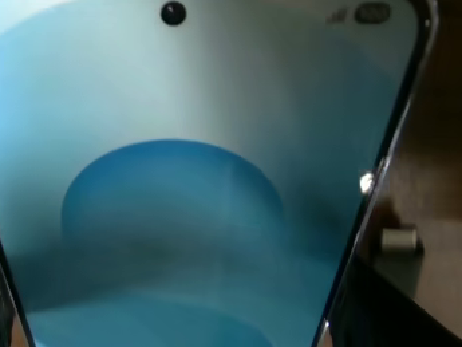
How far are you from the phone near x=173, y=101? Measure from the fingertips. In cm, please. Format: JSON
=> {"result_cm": 4.9}
